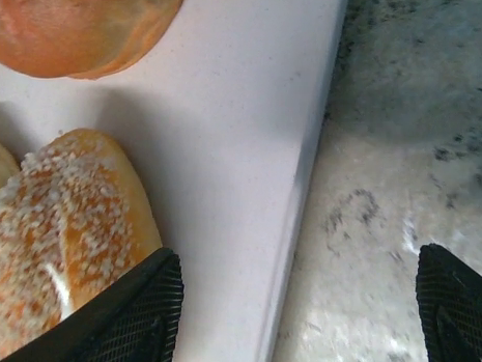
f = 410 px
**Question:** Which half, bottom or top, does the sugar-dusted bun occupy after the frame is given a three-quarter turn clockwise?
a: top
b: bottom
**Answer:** b

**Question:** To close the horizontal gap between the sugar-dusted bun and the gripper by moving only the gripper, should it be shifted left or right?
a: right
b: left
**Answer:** b

